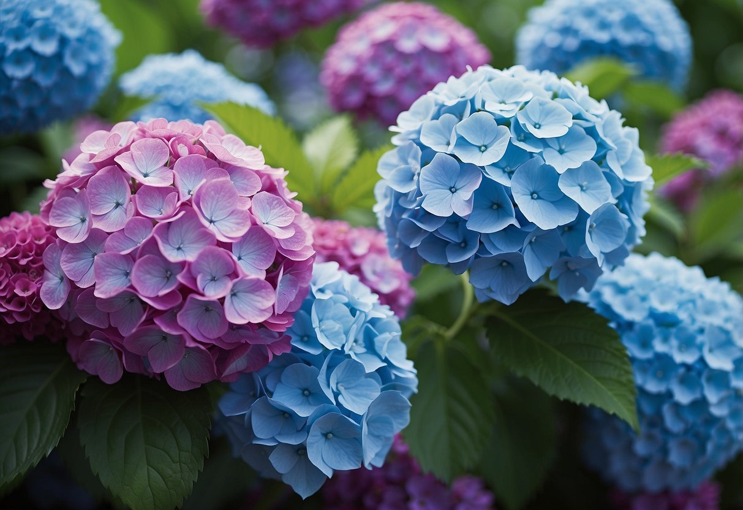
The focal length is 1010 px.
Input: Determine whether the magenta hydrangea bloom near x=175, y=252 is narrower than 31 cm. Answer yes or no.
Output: yes
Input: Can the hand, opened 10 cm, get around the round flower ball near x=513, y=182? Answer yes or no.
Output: no
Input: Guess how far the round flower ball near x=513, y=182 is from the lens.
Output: 55.8 cm
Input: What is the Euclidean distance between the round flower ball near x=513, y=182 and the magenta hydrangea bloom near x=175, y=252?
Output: 18.7 cm
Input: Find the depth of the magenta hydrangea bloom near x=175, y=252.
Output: 51.9 cm
